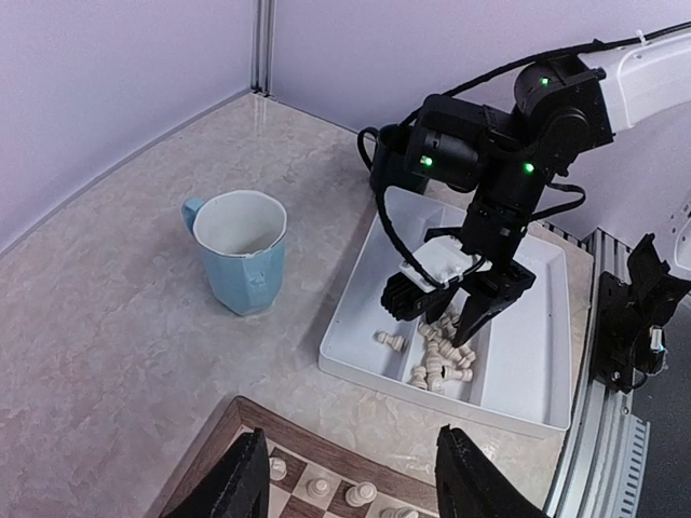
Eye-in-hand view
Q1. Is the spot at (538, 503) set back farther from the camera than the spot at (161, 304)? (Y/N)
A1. N

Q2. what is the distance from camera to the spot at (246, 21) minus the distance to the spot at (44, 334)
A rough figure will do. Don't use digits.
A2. thirty centimetres

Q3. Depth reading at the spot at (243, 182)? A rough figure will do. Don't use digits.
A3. fifty-two centimetres

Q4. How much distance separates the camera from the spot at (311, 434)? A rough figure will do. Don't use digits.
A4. thirty centimetres

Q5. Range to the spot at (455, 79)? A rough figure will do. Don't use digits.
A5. fifty-seven centimetres

